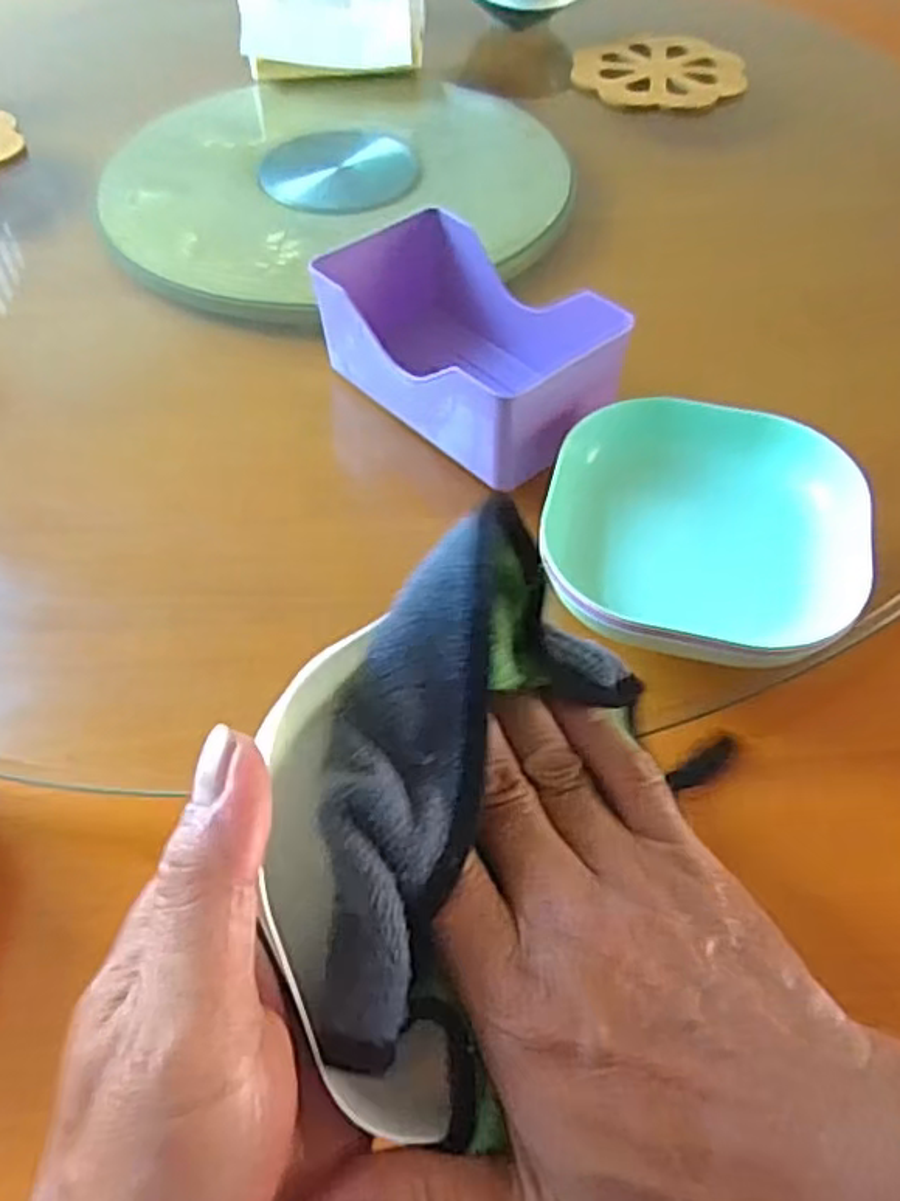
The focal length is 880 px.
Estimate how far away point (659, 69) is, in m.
0.728
